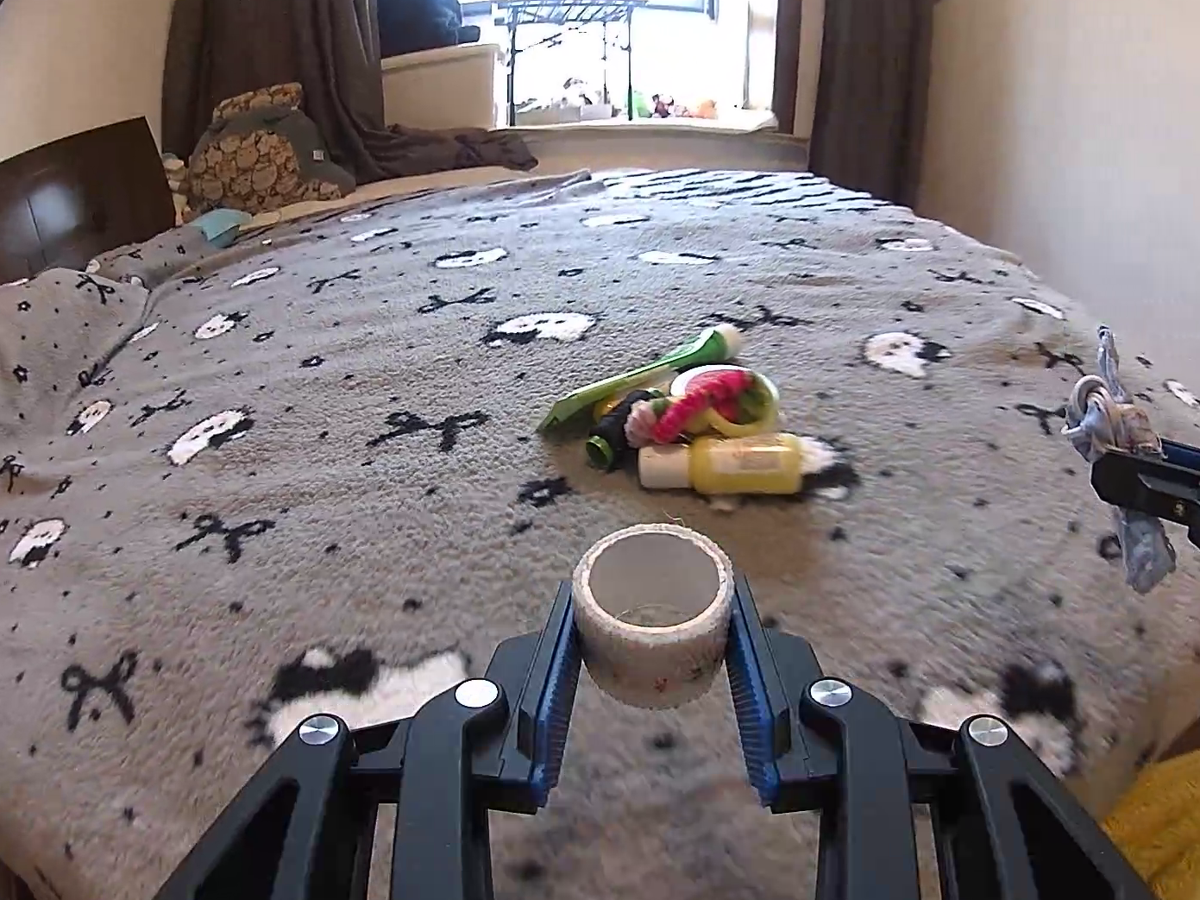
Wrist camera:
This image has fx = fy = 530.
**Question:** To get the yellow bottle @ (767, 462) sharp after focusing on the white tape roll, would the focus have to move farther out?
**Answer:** yes

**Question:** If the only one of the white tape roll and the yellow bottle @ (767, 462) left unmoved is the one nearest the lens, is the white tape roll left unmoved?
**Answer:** yes

